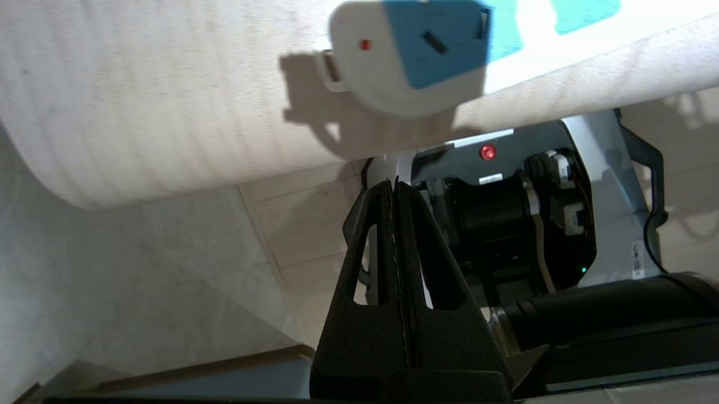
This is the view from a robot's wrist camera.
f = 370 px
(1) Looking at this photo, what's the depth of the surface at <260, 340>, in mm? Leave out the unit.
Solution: 1031
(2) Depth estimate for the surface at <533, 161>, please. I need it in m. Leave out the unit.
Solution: 0.666
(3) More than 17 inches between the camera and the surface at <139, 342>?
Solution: yes
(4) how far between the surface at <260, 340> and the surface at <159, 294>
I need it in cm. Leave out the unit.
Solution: 30.5
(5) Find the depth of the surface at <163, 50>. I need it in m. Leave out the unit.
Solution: 0.126
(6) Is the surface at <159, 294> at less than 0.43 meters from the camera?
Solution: no
